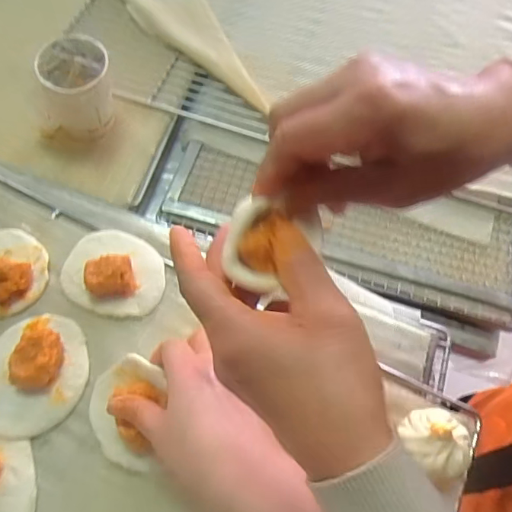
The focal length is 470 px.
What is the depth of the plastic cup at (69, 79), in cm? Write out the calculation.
Edge pixels: (73, 34), (74, 136)
Physical span ≈ 11.0 cm
Span in the image = √((74 − 73)² + (136 − 34)²) = 102 px
Distance from the camera = focal length × physical span / span in the image = 470 × 11.0 / 102 = 50.7 cm
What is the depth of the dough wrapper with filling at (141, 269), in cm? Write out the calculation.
Edge pixels: (60, 273), (165, 273)
Physical span ≈ 9.6 cm
Span in the image = 165 − 60 = 105 px
Distance from the camera = focal length × physical span / span in the image = 470 × 9.6 / 105 = 43.0 cm
